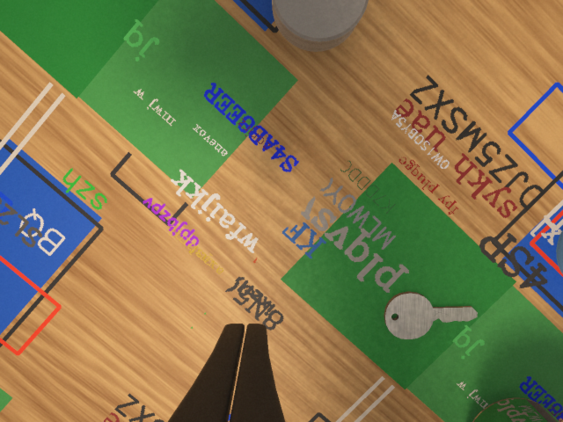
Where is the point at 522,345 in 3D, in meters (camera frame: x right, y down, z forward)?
(0.136, 0.076, 0.249)

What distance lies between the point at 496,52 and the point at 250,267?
17.0cm

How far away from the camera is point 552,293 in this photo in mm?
244

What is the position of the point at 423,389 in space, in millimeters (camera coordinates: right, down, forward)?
(81, 102, 252)

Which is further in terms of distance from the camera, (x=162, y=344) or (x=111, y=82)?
(x=162, y=344)

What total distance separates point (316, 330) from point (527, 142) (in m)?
0.151

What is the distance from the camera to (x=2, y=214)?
236 mm

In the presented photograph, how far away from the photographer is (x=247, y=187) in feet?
0.769

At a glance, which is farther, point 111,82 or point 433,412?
point 433,412

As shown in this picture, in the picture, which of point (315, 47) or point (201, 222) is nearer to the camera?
point (315, 47)

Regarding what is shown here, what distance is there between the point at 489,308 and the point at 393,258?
0.202 ft

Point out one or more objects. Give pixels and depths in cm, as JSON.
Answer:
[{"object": "key", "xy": [420, 315], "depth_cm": 24.2}]

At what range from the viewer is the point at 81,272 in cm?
24.1

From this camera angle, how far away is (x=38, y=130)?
0.753 feet

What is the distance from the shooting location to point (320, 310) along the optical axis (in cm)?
24.5

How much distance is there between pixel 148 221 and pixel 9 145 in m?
0.081

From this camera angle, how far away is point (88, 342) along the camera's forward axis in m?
0.247

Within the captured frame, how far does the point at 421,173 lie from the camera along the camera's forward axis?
0.234 meters
